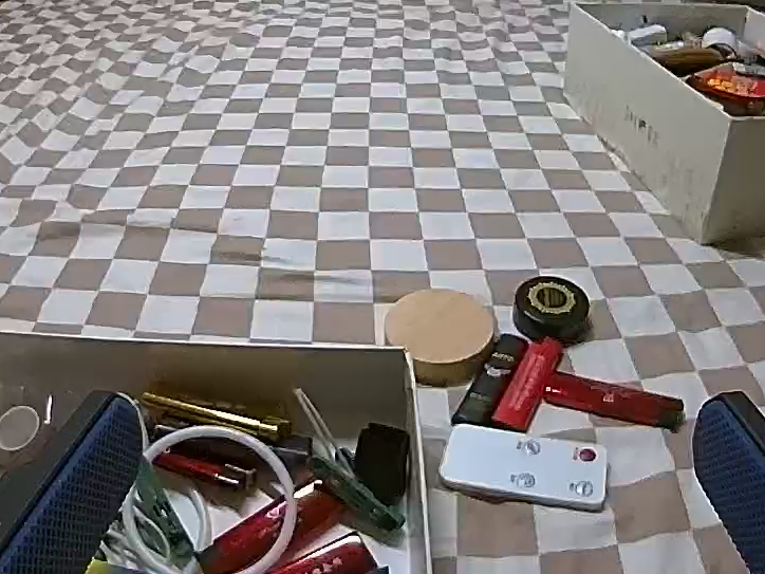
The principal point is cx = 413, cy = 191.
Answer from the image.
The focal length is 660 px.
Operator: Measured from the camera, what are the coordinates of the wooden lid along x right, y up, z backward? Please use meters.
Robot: (0.012, -0.072, -0.377)
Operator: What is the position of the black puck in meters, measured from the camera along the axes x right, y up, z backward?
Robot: (0.083, -0.060, -0.396)
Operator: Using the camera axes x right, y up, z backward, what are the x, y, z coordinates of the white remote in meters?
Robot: (0.051, -0.126, -0.303)
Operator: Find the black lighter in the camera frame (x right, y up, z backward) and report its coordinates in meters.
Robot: (0.037, -0.095, -0.354)
